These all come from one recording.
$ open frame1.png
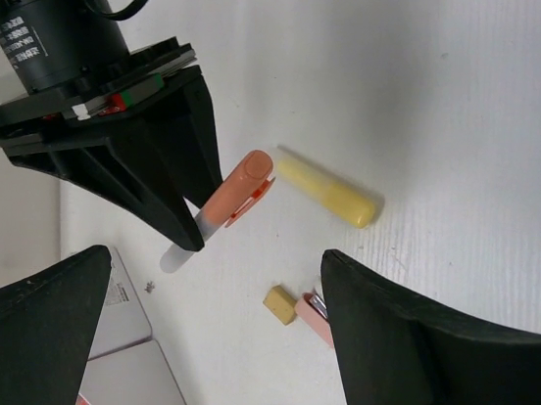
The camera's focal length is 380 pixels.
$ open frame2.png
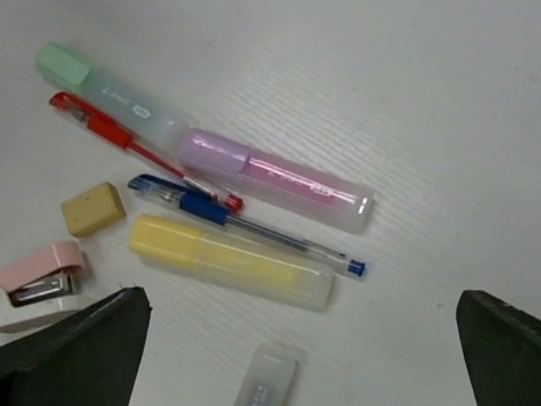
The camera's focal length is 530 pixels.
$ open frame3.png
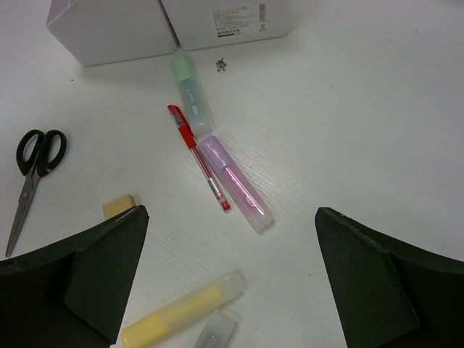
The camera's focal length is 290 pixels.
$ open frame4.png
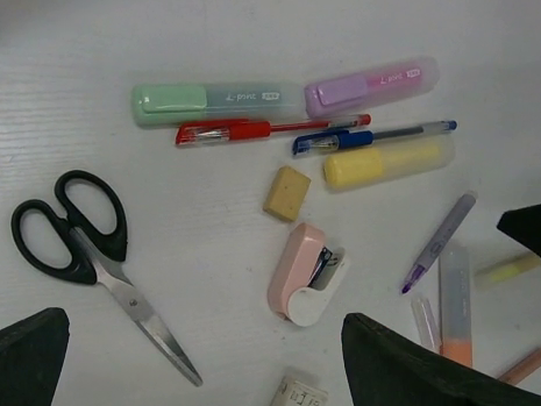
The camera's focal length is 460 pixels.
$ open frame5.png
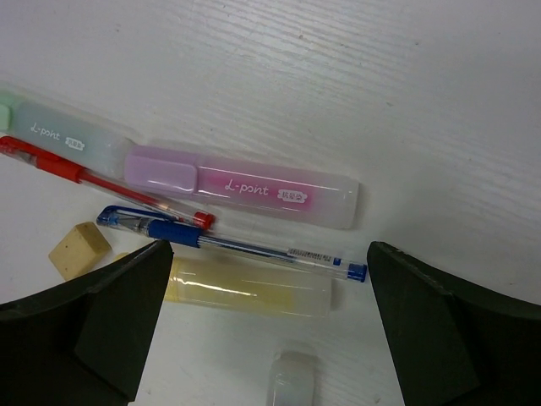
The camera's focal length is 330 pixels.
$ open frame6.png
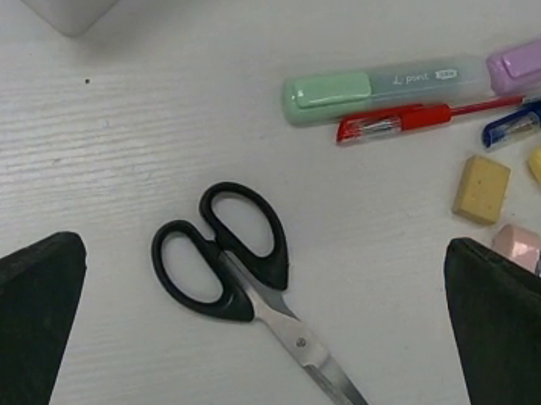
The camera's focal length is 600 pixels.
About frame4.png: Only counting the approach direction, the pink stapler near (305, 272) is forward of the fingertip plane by 0.105 meters.
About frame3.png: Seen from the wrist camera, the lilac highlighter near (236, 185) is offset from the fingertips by 0.007 meters to the right.
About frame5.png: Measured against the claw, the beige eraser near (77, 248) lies left.
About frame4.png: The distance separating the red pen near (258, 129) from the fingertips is 0.190 meters.
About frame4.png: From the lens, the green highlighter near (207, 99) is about 0.284 meters away.
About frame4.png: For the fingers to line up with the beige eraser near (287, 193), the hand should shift 0.051 meters to the right.
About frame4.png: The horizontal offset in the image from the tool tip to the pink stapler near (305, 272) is 0.061 meters to the right.
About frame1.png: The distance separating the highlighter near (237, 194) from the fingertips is 0.039 meters.
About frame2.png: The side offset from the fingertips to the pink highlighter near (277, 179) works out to 0.013 meters to the left.
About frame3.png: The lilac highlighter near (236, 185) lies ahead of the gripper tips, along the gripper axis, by 0.103 meters.
